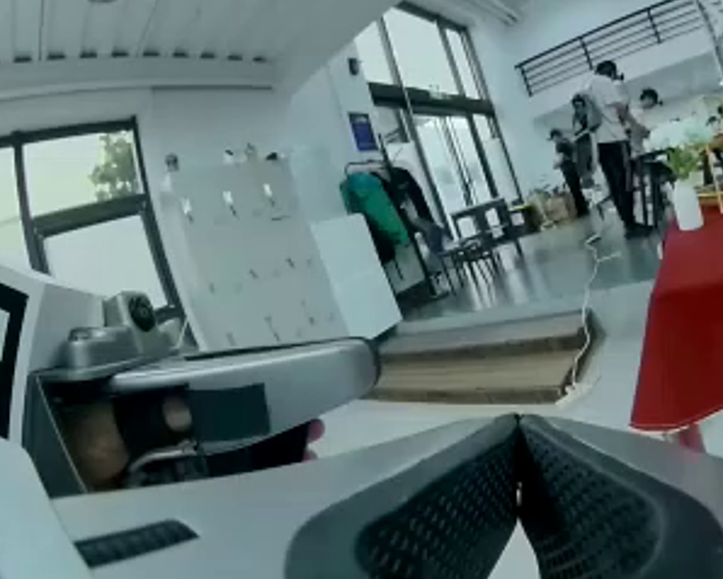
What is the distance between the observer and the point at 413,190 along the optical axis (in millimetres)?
3730

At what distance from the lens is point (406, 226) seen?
3.606m

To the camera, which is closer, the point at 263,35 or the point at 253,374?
the point at 253,374

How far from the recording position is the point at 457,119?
5.151 meters

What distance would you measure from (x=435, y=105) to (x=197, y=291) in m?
4.101

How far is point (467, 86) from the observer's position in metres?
5.299

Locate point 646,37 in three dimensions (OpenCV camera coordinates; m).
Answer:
(4.112, -4.071, 3.716)

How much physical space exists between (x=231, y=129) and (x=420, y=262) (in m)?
2.072

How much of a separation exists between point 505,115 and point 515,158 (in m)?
0.812

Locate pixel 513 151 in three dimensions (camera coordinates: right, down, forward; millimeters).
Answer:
(2311, -2247, 5296)

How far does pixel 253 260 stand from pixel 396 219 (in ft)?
4.756

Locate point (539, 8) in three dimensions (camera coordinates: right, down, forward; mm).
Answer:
(2720, -5071, 4881)

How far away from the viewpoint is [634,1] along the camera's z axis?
3630mm

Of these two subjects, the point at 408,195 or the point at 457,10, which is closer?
the point at 408,195

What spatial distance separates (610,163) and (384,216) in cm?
213.6

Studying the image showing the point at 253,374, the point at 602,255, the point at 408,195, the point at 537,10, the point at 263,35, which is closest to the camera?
the point at 253,374

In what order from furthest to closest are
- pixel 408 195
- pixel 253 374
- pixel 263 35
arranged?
pixel 408 195
pixel 263 35
pixel 253 374

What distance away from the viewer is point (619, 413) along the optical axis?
1.120 metres

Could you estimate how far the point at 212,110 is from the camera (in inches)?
115.13

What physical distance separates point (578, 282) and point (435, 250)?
1576 mm

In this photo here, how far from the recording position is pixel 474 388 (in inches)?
72.15

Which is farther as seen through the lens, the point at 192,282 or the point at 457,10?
the point at 457,10

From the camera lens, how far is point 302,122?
3.426 meters
